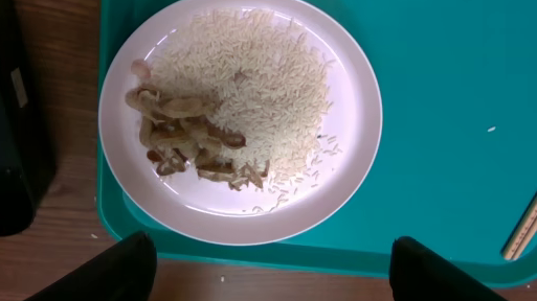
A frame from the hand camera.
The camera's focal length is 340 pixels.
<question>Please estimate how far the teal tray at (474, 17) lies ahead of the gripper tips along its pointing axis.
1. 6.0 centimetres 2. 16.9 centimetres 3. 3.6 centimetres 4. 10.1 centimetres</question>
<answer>2.</answer>
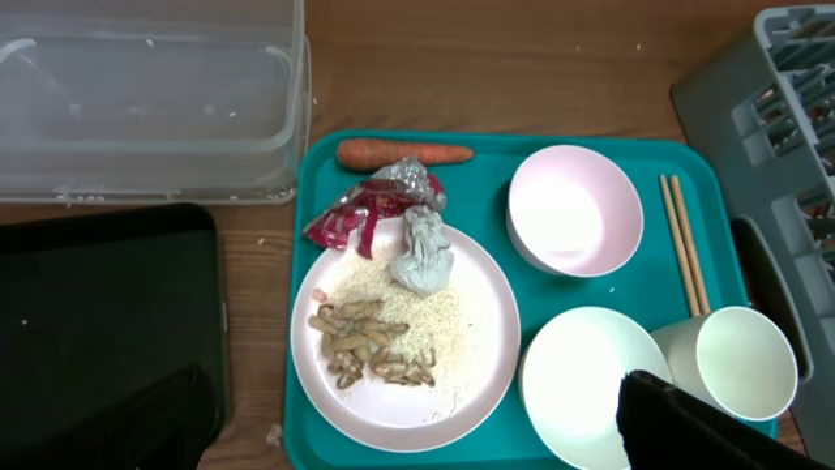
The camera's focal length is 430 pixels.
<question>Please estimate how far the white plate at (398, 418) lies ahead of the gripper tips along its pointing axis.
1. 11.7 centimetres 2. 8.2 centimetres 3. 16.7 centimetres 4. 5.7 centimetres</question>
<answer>3.</answer>
